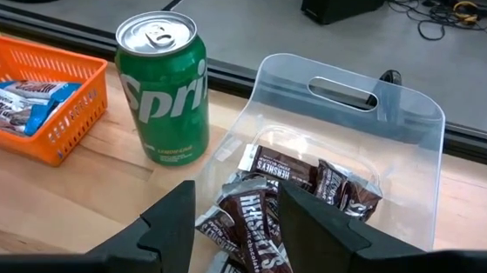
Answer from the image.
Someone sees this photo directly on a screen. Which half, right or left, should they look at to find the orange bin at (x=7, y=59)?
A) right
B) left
B) left
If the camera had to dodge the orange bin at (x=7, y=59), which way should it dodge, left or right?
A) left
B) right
B) right
